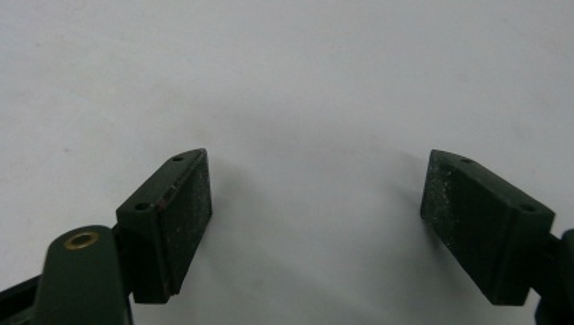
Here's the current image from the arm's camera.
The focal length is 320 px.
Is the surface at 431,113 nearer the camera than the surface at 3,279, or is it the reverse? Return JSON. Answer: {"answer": "surface at 3,279"}
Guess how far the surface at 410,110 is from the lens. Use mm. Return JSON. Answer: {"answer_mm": 161}
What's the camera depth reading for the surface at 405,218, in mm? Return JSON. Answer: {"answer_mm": 140}
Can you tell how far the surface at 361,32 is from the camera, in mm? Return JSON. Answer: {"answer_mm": 181}
